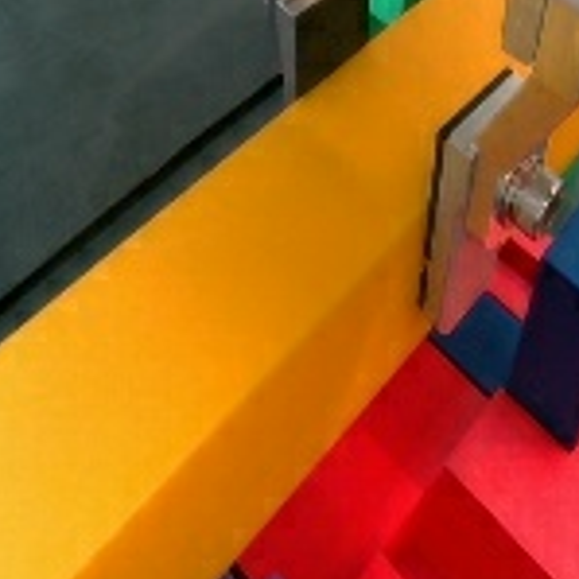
Verify: the surface at (145, 417) has smaller depth from the camera than the surface at (522, 359).
Yes

Okay, the surface at (169, 425) versus the surface at (211, 9): which one's closer to the camera? Reply in plain English.
The nearer to the camera, of the surface at (169, 425) and the surface at (211, 9), is the surface at (169, 425).

Say how far the surface at (266, 328) is from the surface at (522, 359). Reply in plain English.
The surface at (266, 328) and the surface at (522, 359) sit about 5.3 inches from each other.

So how far away from us is the surface at (437, 223) in this picture? Reply in plain English.
From the viewpoint of this photo, the surface at (437, 223) is 4.6 inches away.

Please determine how far apart the surface at (437, 223) and the surface at (211, 9) are. Reply in plain English.
Measured in 3D, the distance from the surface at (437, 223) to the surface at (211, 9) is 12.0 inches.

From where this photo was taken, how far away is the surface at (21, 577)? Reply in plain English.
The depth of the surface at (21, 577) is 3.4 inches.

The surface at (266, 328) is how far from the camera? Reply in plain English.
The surface at (266, 328) is at a depth of 4.1 inches.

How far are the surface at (21, 577) and the surface at (169, 425) from each other? Reply in plain English.
The surface at (21, 577) and the surface at (169, 425) sit about 1.0 inches from each other.

